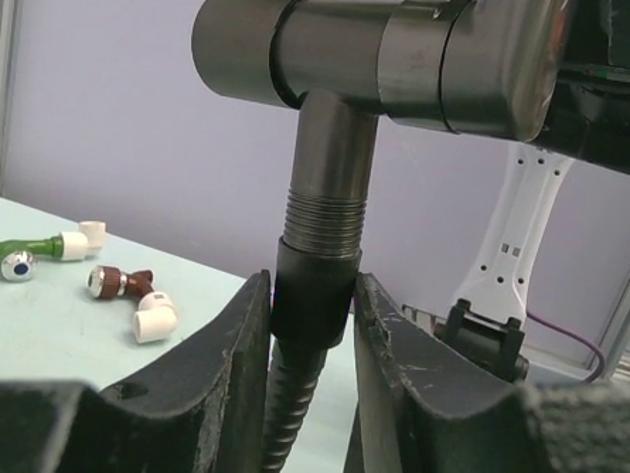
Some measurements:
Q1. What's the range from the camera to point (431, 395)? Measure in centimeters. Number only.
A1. 6.7

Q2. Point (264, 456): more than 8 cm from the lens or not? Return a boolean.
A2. True

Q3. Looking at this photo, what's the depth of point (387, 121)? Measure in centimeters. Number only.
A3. 78.8

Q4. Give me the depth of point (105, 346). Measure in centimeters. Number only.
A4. 57.8

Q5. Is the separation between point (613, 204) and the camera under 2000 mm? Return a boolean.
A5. True

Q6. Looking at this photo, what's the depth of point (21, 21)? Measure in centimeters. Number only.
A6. 85.9

